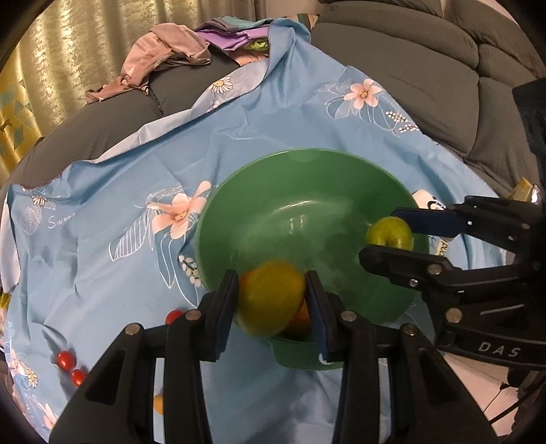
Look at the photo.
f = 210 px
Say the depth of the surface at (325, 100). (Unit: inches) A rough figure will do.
That's 20 in.
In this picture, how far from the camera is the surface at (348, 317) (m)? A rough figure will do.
The camera is 0.07 m from the surface at (348, 317).
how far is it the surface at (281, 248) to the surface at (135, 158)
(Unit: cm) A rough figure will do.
They're about 44 cm apart.
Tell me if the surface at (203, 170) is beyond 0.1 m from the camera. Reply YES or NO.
YES
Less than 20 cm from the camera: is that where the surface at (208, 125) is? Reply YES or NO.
NO
